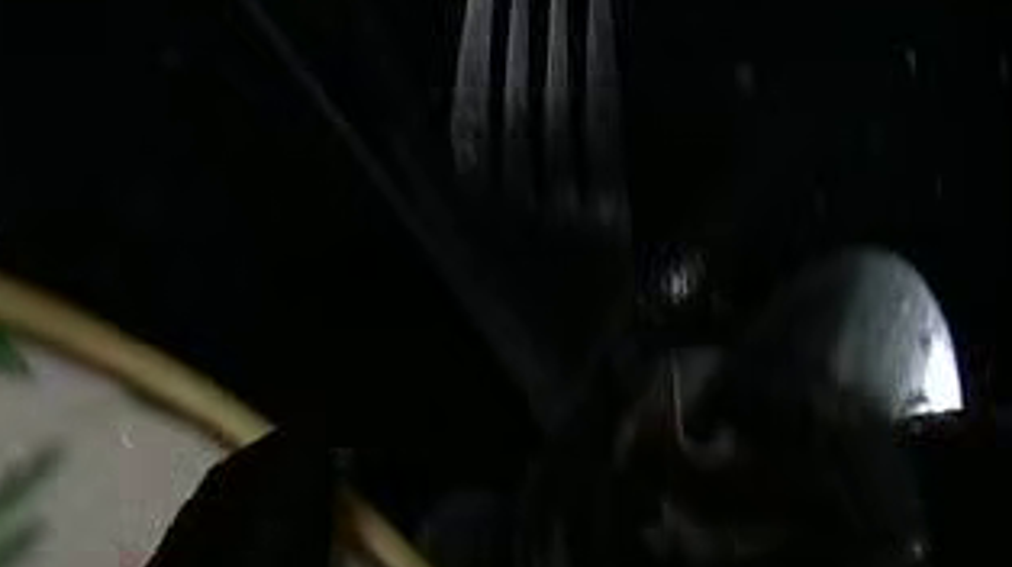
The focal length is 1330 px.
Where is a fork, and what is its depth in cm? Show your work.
Position in the image: (543, 149)
Edge pixels: (456, 80), (620, 80)
Size in the image = 620 − 456 = 164 px
Actual size ≈ 2.2 cm
Distance from the camera = focal length × actual size ÷ size in the image = 1330 × 2.2 ÷ 164 = 17.8 cm
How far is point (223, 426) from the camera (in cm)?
11.8
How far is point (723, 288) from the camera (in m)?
0.163
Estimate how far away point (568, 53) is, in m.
0.174
